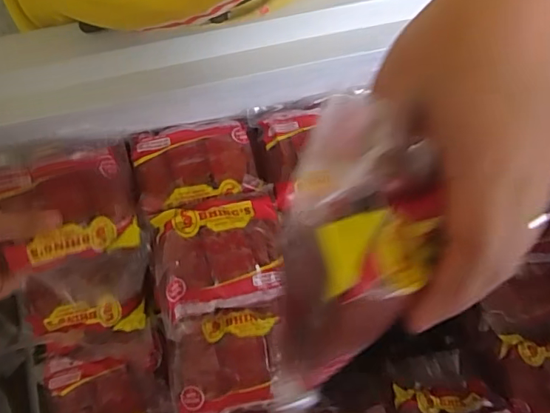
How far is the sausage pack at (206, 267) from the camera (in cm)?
44.9
